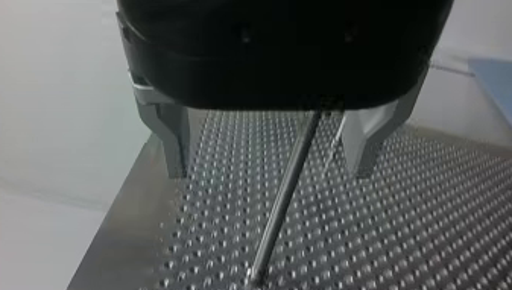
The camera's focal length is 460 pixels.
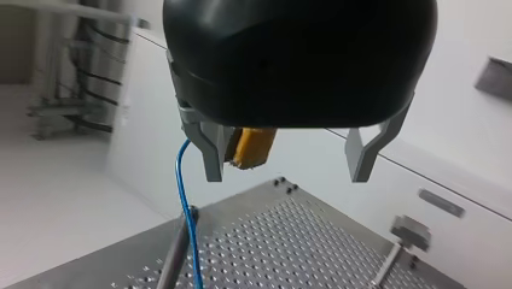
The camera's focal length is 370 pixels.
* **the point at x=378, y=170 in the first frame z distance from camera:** 62 centimeters
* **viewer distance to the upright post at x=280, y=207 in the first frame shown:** 33 centimeters
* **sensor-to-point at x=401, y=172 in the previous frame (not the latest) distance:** 63 centimeters
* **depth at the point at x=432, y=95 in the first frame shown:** 128 centimeters
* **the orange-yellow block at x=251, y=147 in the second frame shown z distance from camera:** 23 centimeters
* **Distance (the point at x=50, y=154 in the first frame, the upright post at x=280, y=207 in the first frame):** 123 centimeters
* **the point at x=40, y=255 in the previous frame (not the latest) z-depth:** 122 centimeters
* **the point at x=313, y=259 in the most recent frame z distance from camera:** 52 centimeters
